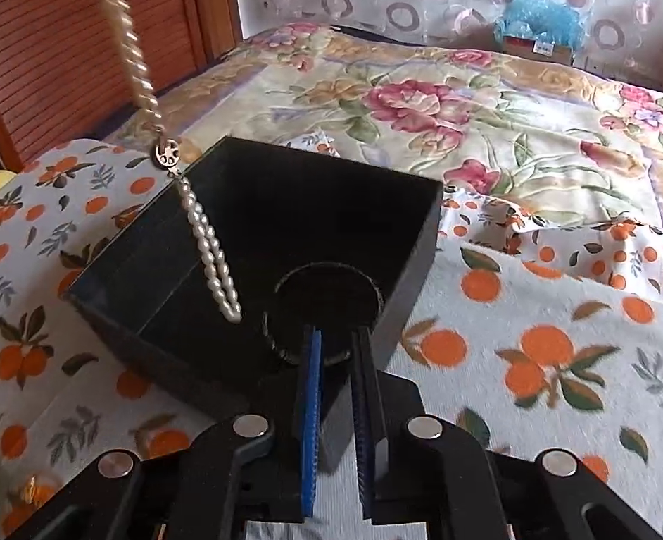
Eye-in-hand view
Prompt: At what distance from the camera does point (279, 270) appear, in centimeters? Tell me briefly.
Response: Along the camera's viewing axis, point (279, 270) is 23.2 centimeters out.

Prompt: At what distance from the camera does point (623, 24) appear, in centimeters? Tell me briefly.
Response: Along the camera's viewing axis, point (623, 24) is 127.4 centimeters out.

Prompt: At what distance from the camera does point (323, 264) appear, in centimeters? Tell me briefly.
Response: Along the camera's viewing axis, point (323, 264) is 22.4 centimeters out.

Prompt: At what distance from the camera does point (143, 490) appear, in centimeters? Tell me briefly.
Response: Along the camera's viewing axis, point (143, 490) is 6.8 centimeters out.

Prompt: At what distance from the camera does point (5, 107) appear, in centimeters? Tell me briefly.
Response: Along the camera's viewing axis, point (5, 107) is 66.8 centimeters out.

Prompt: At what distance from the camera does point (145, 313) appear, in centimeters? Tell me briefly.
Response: Along the camera's viewing axis, point (145, 313) is 21.3 centimeters out.

